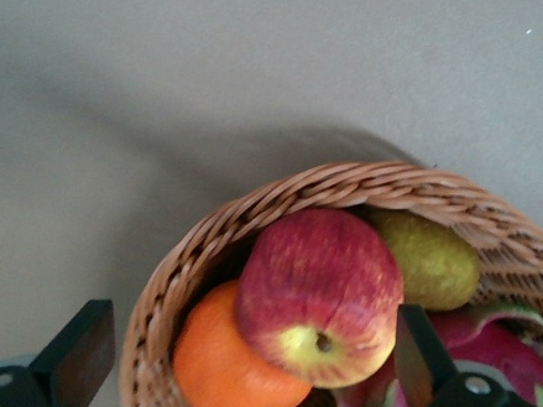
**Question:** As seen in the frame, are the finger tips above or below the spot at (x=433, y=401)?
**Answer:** above

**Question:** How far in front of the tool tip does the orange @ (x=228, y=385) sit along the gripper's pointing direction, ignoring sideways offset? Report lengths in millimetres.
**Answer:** 53 millimetres

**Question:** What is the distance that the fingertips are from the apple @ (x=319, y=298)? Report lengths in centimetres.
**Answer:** 2.8 centimetres

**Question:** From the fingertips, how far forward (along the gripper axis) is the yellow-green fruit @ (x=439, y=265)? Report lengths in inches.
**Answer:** 2.6 inches

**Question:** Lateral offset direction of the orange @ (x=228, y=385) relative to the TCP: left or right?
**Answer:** left

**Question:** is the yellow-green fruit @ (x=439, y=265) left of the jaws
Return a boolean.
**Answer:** false

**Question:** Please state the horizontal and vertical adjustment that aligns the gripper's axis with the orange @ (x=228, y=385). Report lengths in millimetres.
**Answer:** left by 17 millimetres, then down by 52 millimetres

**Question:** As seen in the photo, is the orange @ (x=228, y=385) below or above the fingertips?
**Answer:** below

